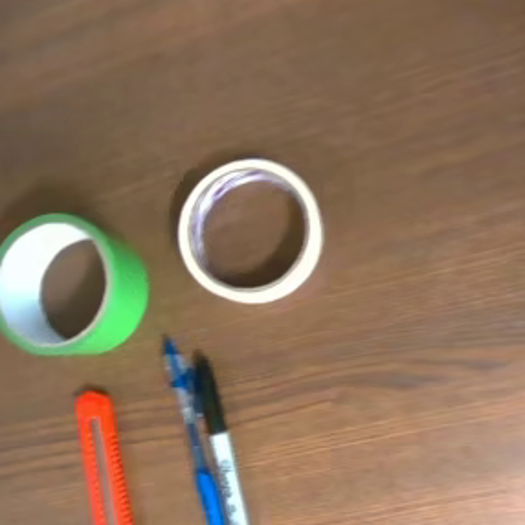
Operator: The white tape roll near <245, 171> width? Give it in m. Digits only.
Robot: 0.093
